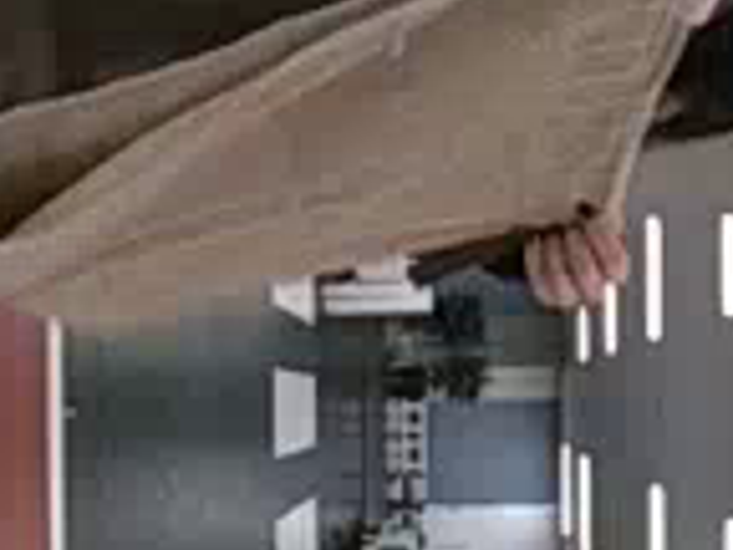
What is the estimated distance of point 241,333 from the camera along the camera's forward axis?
585.1cm

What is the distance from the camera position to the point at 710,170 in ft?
7.38

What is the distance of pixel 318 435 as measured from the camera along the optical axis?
342.02 inches

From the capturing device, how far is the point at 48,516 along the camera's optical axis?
2.92m

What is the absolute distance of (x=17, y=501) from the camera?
8.912 ft

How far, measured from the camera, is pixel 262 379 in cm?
638.8

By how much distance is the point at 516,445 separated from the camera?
1125.6 cm

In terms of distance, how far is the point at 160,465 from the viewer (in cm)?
411.3

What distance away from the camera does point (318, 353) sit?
885.3cm

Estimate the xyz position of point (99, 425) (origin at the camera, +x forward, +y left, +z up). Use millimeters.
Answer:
(3396, 831, -470)
